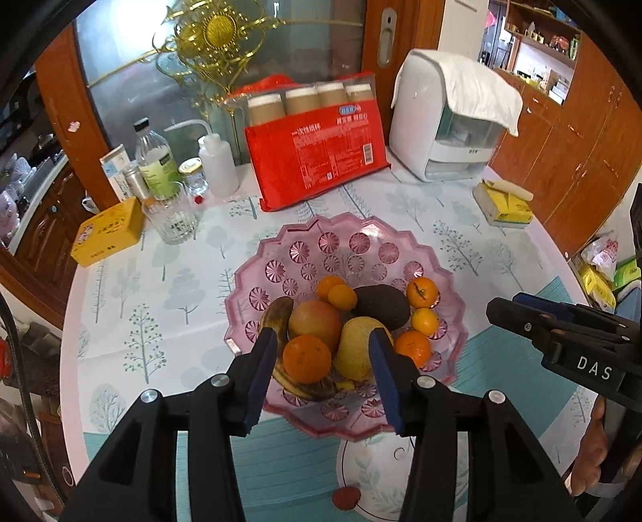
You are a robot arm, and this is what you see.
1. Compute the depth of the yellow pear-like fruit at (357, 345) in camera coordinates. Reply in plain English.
The camera is separated from the yellow pear-like fruit at (357, 345) by 234 millimeters.
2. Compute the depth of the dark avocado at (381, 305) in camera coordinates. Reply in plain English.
The camera is separated from the dark avocado at (381, 305) by 276 millimeters.
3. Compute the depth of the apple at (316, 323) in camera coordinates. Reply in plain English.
The camera is separated from the apple at (316, 323) by 249 millimeters.
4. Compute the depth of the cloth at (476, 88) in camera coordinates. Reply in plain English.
The camera is separated from the cloth at (476, 88) by 292 millimeters.
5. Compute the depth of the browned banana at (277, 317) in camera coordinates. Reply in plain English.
The camera is separated from the browned banana at (277, 317) by 262 millimeters.
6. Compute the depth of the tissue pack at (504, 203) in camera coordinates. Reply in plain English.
The camera is separated from the tissue pack at (504, 203) by 405 millimeters.
